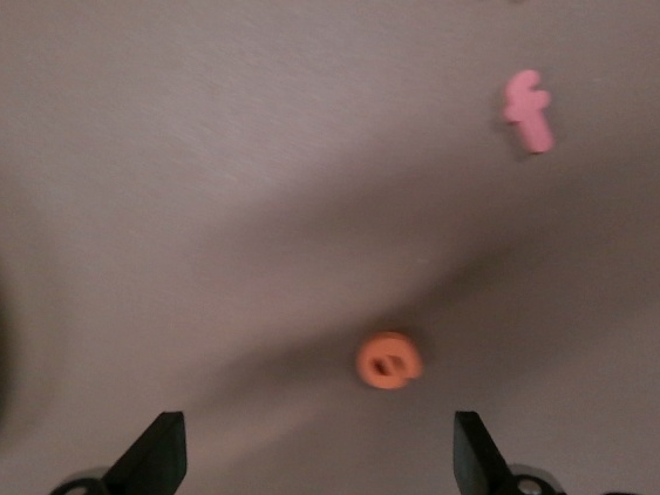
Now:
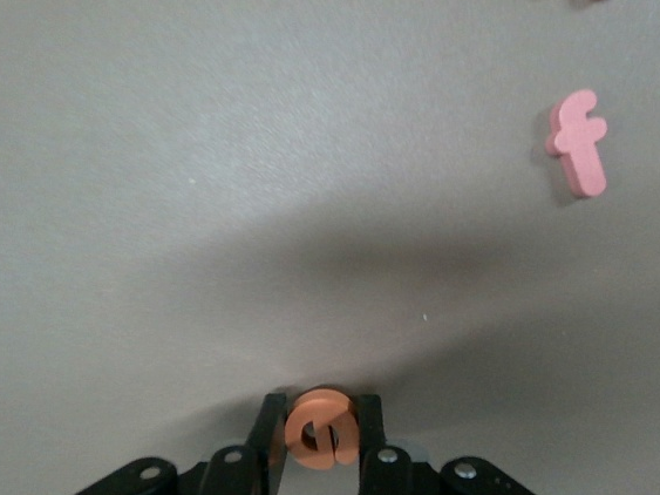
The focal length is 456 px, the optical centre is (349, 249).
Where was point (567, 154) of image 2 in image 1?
[520, 121]
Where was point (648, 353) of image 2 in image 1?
[598, 270]
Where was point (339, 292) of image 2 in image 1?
[352, 249]
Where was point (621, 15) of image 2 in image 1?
[553, 4]
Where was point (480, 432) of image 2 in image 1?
[472, 345]
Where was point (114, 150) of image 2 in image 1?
[163, 157]
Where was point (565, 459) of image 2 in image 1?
[541, 359]
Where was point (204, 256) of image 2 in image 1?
[244, 232]
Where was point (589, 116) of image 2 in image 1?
[534, 90]
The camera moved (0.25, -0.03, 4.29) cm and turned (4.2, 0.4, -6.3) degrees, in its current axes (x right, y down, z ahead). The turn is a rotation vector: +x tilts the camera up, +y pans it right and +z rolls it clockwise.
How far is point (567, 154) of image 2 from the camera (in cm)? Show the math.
Match in image 1: (520, 121)
Lens distortion: small
With the camera's turn undone = (520, 121) rotated by (-4.2, -0.4, 6.3) degrees = (525, 175)
Parallax in x = 525 - 567 = -42 px
Pixels from centre = 525 - 349 = 176 px
Depth = (focal length * move right - pixels from centre * move ahead) / parallax = (456 * 0.25 - 176 * 4.29) / (-42) = (114 - 755.04) / (-42) = -641.04 / (-42) = 15.3 cm
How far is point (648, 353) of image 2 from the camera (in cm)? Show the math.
Match in image 1: (598, 270)
Lens distortion: small
With the camera's turn undone = (598, 270) rotated by (-4.2, -0.4, 6.3) degrees = (590, 331)
Parallax in x = 590 - 648 = -58 px
Pixels from centre = 590 - 349 = 241 px
Depth = (focal length * move right - pixels from centre * move ahead) / parallax = (456 * 0.25 - 241 * 4.29) / (-58) = (114 - 1033.89) / (-58) = -919.89 / (-58) = 15.9 cm
